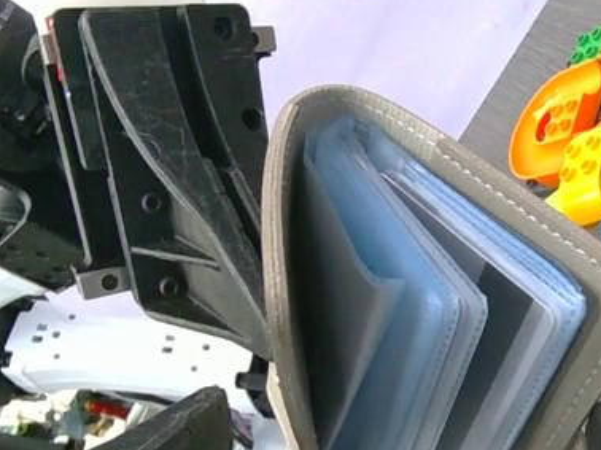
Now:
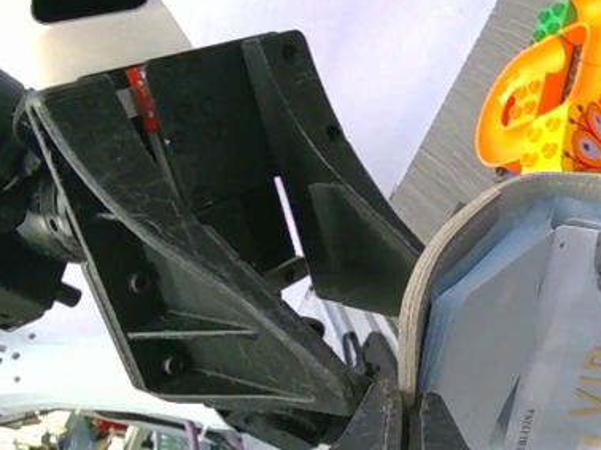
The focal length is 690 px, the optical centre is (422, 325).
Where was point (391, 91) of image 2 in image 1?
[425, 99]
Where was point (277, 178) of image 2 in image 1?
hidden
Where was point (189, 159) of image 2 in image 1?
hidden
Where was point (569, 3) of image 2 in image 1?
out of view
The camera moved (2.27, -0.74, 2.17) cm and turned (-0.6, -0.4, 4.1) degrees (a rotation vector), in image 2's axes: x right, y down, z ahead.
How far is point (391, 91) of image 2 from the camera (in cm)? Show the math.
In image 1: (425, 99)
Lens distortion: small
Corrected for the turn = (425, 99) rotated by (0.6, 0.4, -4.1) degrees = (413, 91)
Shift in x = 413 − 391 = 22 px
Pixels from centre = 413 − 422 = -9 px
Depth = (focal length × move right − pixels from centre × move ahead) ÷ shift = (690 × 2.27 − (-9) × 2.17) ÷ 22 = (1566.3 − (-19.53)) ÷ 22 = 1585.83 ÷ 22 = 72.1 cm
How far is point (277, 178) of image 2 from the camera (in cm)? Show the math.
In image 1: hidden, so can't triangulate
Depth ≈ 25.8 cm
